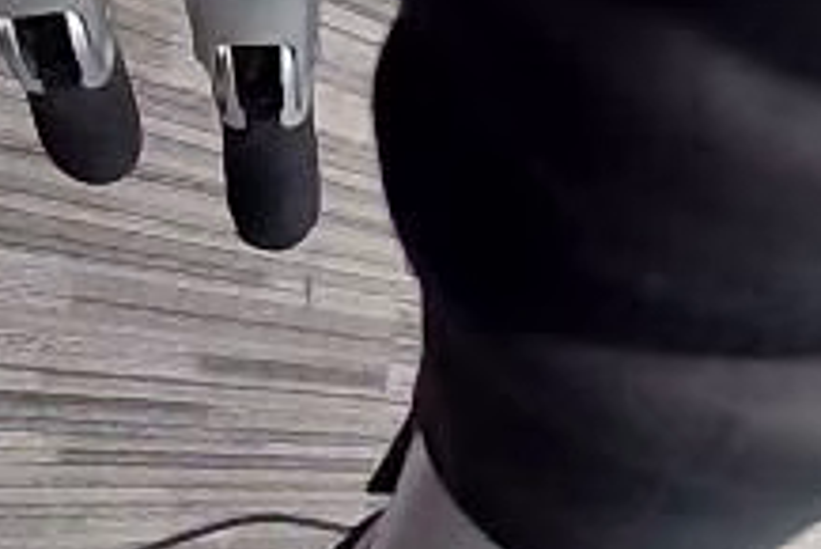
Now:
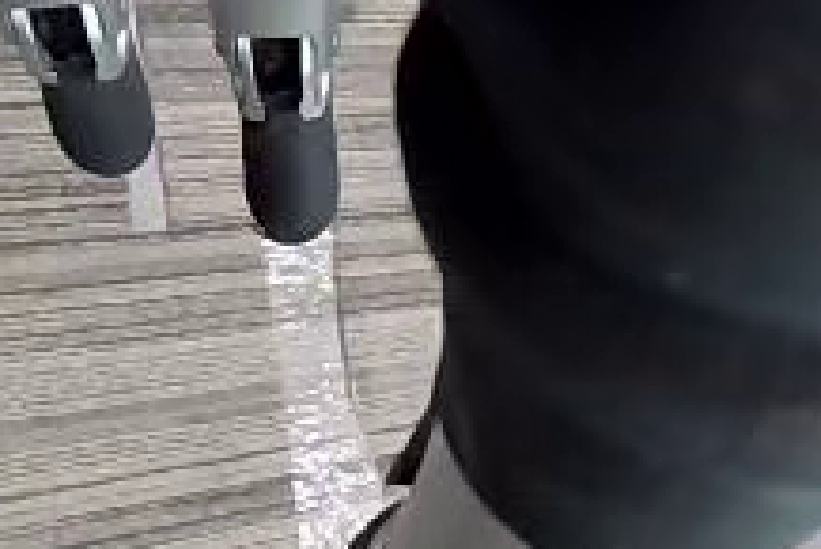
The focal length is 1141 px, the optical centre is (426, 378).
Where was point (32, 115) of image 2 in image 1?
out of view
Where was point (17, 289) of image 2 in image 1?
out of view
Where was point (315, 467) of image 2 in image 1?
out of view
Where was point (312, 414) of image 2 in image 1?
out of view
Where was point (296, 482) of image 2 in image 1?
out of view
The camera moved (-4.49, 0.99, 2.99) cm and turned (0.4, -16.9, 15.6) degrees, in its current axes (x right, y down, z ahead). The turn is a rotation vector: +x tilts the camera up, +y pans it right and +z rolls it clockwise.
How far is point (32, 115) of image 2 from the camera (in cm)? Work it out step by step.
Same point in image 1: out of view, so can't triangulate
Estimated depth ≈ 58.7 cm
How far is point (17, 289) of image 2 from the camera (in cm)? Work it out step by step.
Same point in image 1: out of view, so can't triangulate
Estimated depth ≈ 58.6 cm
